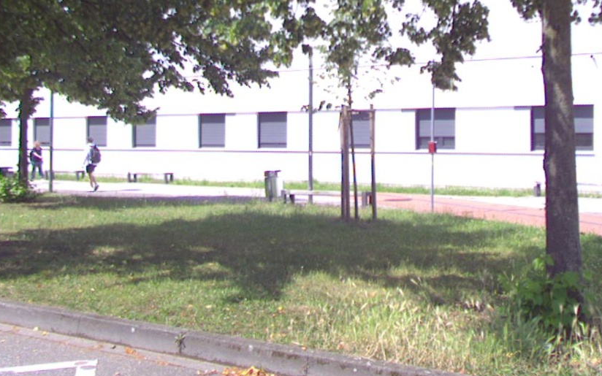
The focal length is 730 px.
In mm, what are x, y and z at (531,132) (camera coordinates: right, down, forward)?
(7756, -1809, 24248)

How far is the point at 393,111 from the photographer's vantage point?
2684cm

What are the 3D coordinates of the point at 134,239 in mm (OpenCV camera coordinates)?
(-2453, 726, 10897)

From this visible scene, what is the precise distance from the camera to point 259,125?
30368 mm

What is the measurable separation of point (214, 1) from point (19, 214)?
30.1 ft

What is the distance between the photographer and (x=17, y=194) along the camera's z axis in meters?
17.2

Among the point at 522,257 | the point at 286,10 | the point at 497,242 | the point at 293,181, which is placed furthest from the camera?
the point at 293,181

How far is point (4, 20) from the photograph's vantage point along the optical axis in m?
10.8

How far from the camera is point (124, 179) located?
3390 cm

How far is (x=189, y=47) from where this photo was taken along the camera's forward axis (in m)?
9.80

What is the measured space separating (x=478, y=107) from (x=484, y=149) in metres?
1.41

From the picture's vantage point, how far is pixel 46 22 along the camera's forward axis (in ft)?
34.1

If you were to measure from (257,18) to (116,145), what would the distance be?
2931cm

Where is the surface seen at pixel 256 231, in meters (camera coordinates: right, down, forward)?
(-0.71, 0.66, 11.91)

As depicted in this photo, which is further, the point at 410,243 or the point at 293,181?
the point at 293,181

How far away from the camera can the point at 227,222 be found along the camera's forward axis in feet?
43.0

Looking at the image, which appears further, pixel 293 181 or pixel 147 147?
pixel 147 147

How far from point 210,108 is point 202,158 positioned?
84.6 inches

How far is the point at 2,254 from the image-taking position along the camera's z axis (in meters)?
8.68

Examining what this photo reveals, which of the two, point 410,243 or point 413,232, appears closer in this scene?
point 410,243

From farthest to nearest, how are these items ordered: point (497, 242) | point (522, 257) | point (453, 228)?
point (453, 228)
point (497, 242)
point (522, 257)

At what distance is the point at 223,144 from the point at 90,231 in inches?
754

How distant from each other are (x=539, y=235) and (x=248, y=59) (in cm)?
534
